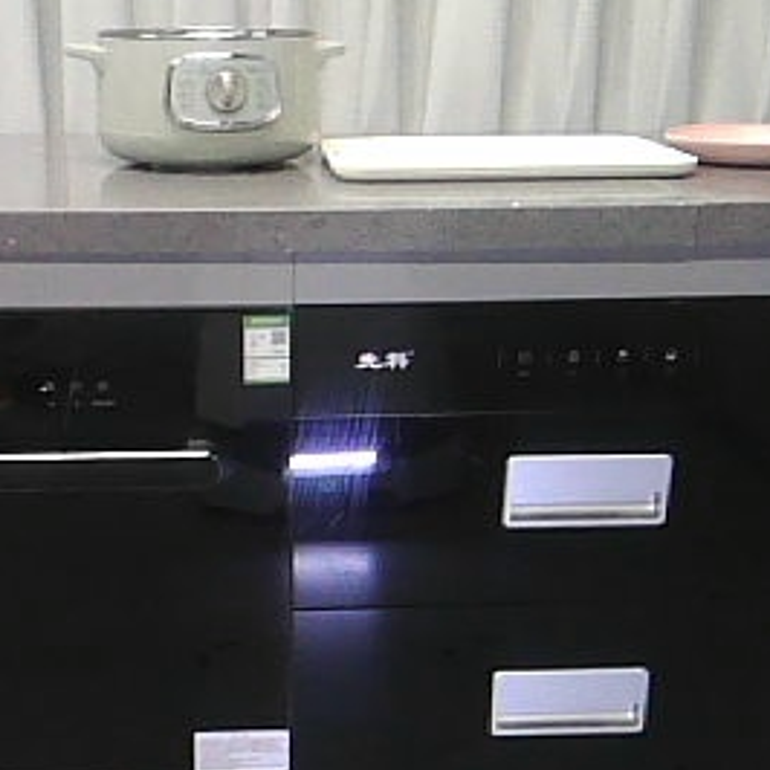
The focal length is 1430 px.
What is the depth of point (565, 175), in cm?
145.6
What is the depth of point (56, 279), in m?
1.310
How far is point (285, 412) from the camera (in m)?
1.371
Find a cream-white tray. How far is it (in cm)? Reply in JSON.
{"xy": [505, 154], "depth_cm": 155.0}
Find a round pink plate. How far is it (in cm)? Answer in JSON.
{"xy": [759, 143], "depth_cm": 149.9}
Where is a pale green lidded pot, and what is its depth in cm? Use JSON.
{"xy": [215, 96], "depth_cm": 145.0}
